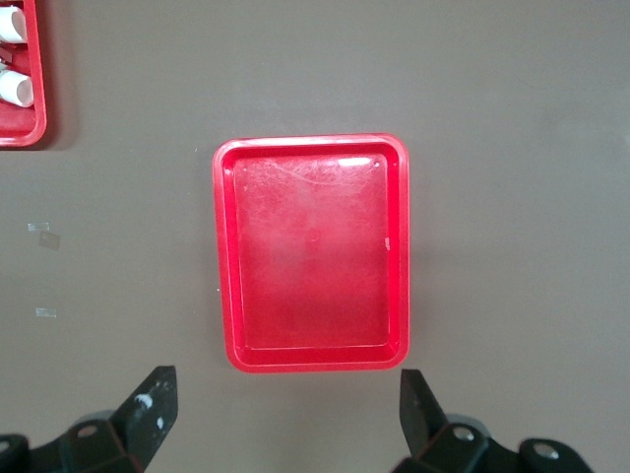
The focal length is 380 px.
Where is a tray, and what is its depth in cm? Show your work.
Position in the image: (310, 251)
Endpoints: (310, 137), (317, 371)
Size in the image = √((317 − 310)² + (371 − 137)²) = 234 px
True size ≈ 33.6 cm
Depth = focal length × true size / size in the image = 380 × 33.6 / 234 = 54.6 cm
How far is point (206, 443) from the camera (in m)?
0.605
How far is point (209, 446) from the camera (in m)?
0.606
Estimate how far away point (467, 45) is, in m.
0.517
